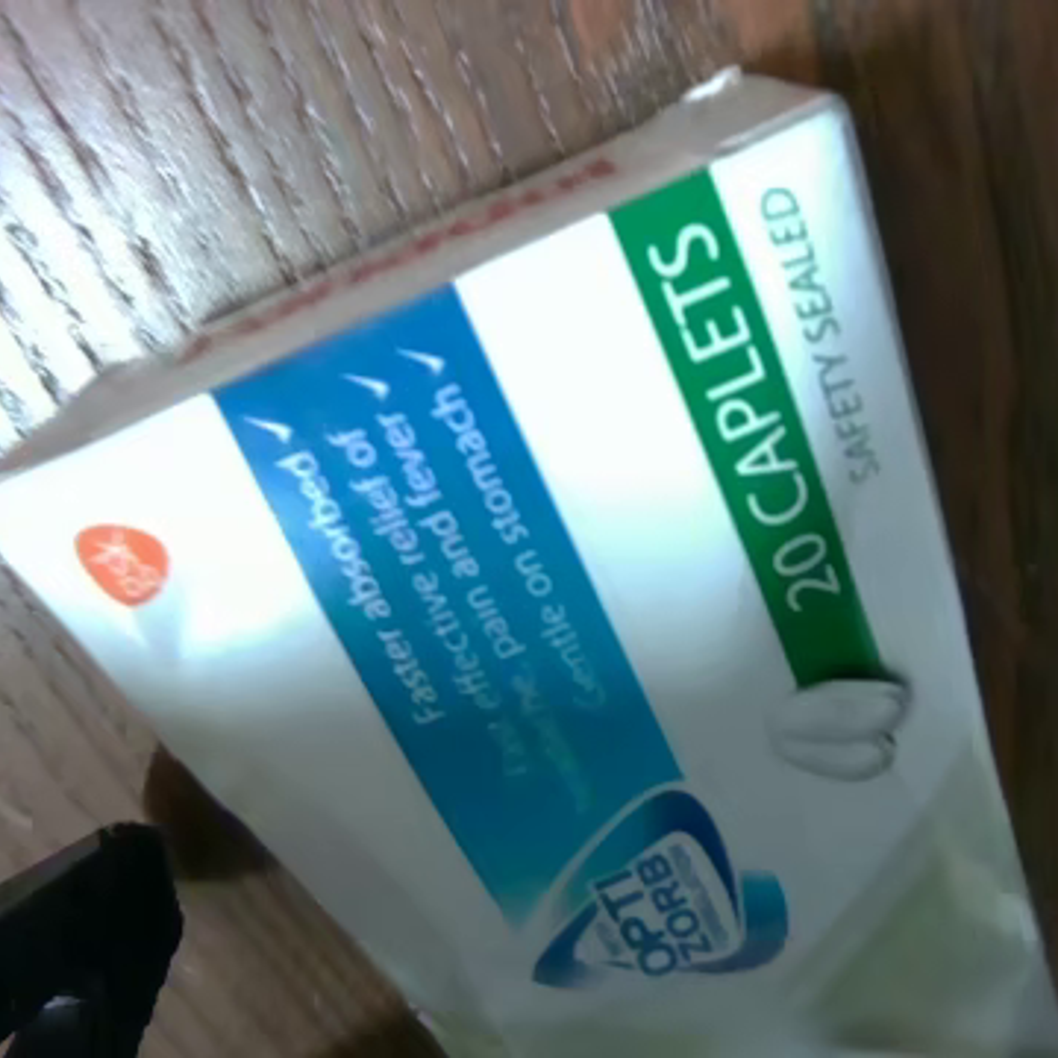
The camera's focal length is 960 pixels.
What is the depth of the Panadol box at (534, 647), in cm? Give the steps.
Actual span ≈ 5.1 cm
Opposite edges: (164, 734), (945, 551)
Span in the image = sqrt((945 - 164)^2 + (734 - 551)^2) = 802 px
Distance from the camera = focal length * actual span / span in the image = 960 * 5.1 / 802 = 6.1 cm
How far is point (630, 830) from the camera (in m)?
0.064
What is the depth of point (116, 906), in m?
0.086
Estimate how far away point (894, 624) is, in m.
0.061
